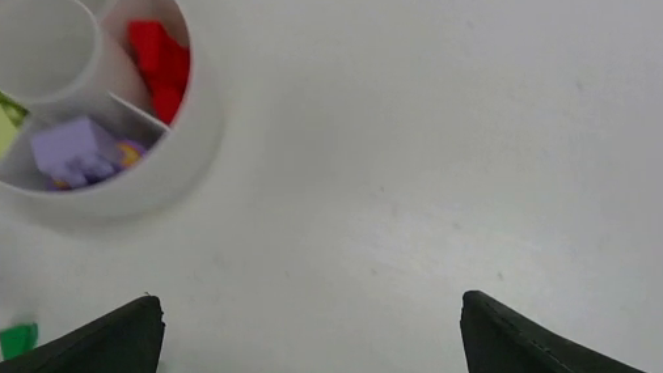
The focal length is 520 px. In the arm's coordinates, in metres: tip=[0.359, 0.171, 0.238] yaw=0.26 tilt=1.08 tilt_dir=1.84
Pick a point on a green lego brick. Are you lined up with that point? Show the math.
Green lego brick: at (18, 339)
Where the gripper would land, going straight down: (332, 330)
Offset right in the image ≈ -0.210 m
Offset up in the image ≈ -0.004 m
Image right, in the arm's axes = (cos(yaw), sin(yaw)) = (cos(0.26), sin(0.26)) = (0.966, 0.257)
Image up, in the arm's axes = (-sin(yaw), cos(yaw)) = (-0.257, 0.966)
Move = offset right × image right + offset up × image up = -0.210 × (0.966, 0.257) + (-0.004) × (-0.257, 0.966) = (-0.202, -0.058) m
Target = tip + move = (0.359, 0.171) + (-0.202, -0.058) = (0.157, 0.113) m
Length of the move = √((-0.202)² + (-0.058)²) = 0.210 m
Lined up (within 0.02 m)? 0.210 ≥ 0.02, so no
